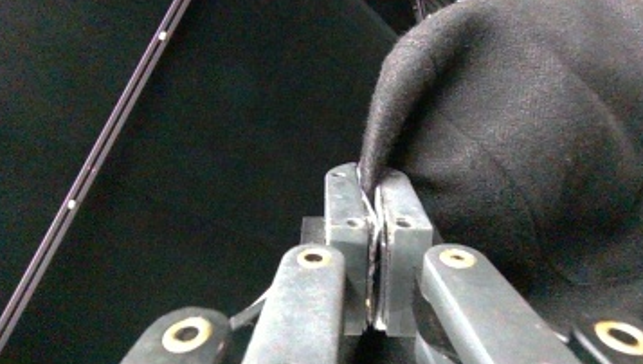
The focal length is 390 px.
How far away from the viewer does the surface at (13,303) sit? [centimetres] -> 105.0 cm from the camera.
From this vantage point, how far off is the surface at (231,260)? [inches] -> 54.0 in, roughly.
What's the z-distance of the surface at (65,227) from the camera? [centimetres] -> 109.2 cm, roughly.
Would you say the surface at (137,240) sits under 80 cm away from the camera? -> No
